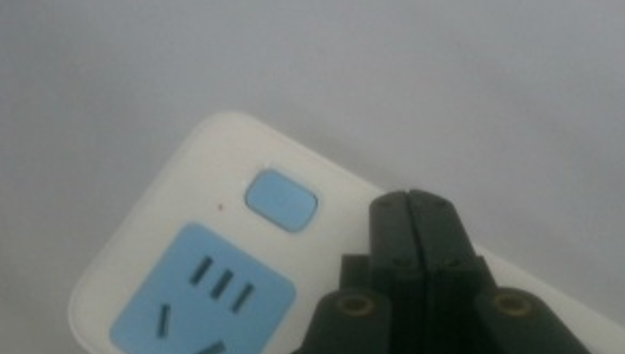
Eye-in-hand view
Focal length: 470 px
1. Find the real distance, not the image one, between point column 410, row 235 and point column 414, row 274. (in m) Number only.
0.010
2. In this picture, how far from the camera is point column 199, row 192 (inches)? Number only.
4.9
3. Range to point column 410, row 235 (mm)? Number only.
84
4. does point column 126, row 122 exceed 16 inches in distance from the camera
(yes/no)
no
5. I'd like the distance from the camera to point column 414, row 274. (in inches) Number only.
3.0
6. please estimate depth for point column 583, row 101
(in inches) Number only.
5.8
